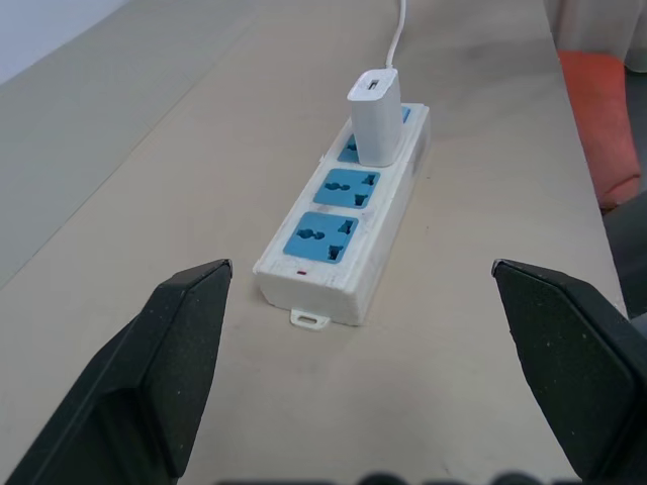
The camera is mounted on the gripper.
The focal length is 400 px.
Okay, and how long is the small white boxy charger at (374, 96)?
About 2.2 inches
At what distance from the camera does the small white boxy charger at (374, 96) appear?
About 8.4 inches
